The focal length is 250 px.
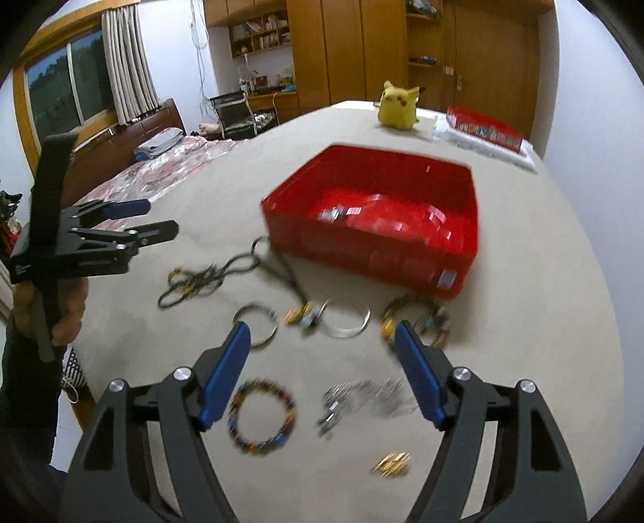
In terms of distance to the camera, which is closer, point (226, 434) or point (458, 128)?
point (226, 434)

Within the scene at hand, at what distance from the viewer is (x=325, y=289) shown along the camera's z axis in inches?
10.57

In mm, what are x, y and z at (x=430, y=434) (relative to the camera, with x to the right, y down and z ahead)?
(87, 139, 152)

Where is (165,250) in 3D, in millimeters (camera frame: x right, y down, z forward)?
(-256, -22, 343)

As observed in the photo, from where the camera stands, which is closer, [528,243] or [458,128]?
[528,243]

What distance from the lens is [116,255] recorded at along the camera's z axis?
130 mm

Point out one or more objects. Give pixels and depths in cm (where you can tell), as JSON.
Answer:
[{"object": "grey ring", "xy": [258, 326]}, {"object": "thin silver bangle", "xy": [346, 322]}, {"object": "beige bed cover", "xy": [523, 282], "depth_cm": 24.4}, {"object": "yellow plush toy", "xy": [397, 107], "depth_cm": 61.8}, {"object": "silver chain", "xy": [362, 398]}, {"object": "multicoloured bead bracelet", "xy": [262, 416]}]

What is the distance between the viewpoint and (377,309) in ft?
0.80

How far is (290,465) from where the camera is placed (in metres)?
0.14

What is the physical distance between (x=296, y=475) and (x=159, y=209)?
1.782 ft

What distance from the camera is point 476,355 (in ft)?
0.64

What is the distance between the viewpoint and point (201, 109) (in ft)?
7.65

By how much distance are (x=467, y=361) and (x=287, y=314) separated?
185 millimetres

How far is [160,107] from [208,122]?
2.524 feet

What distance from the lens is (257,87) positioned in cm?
262.6

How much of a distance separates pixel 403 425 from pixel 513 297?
201 mm

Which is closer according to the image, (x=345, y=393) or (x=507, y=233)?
(x=345, y=393)

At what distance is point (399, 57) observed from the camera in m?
1.43
